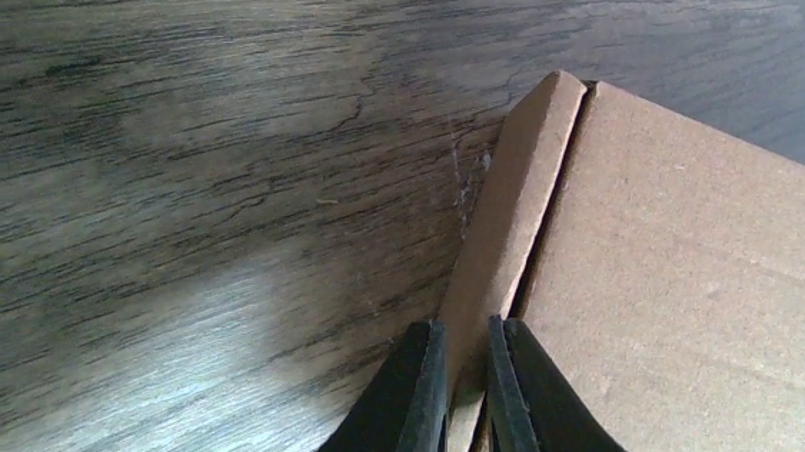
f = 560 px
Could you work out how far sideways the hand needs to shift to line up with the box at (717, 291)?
Right: 47 mm
